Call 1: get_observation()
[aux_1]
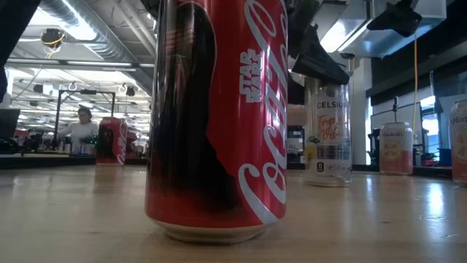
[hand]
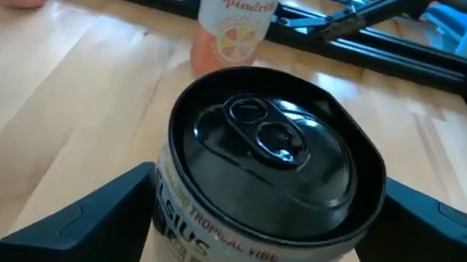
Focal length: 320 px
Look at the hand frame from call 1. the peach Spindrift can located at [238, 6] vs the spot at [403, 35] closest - The peach Spindrift can located at [238, 6].
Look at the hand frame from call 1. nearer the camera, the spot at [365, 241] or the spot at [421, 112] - The spot at [365, 241].
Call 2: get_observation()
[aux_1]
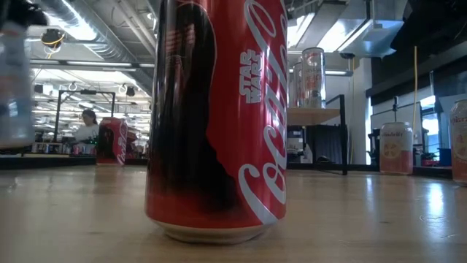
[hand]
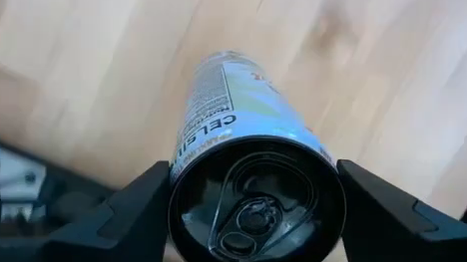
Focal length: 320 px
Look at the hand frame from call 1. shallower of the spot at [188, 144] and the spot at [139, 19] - The spot at [188, 144].
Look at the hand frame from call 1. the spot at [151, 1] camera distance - 0.384 m.
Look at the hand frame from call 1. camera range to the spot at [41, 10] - 0.333 m.
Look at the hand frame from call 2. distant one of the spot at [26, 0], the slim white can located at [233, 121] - The spot at [26, 0].
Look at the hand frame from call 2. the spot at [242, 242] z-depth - 0.097 m.
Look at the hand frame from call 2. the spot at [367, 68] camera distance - 0.296 m.
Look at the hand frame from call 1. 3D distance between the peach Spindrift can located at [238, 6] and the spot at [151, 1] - 0.173 m.
